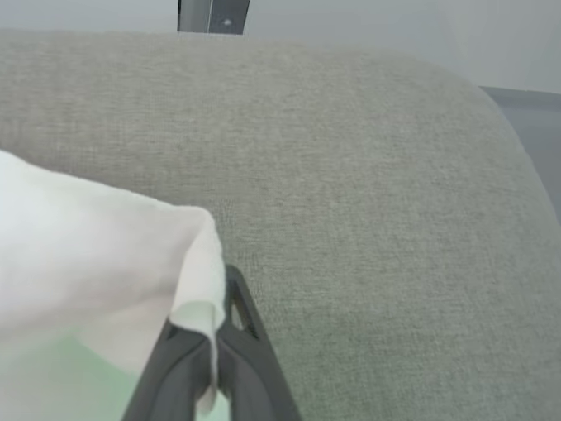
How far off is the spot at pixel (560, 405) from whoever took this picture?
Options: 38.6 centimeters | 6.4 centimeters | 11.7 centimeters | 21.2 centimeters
21.2 centimeters

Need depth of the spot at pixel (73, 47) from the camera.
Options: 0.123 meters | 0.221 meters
0.221 meters

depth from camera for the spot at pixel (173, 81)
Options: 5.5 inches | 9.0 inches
9.0 inches

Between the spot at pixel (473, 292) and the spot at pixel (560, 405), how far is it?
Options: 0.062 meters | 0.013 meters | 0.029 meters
0.062 meters

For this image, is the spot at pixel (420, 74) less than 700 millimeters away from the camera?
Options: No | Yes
Yes

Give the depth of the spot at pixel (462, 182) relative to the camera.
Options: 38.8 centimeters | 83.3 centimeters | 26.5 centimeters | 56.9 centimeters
26.5 centimeters

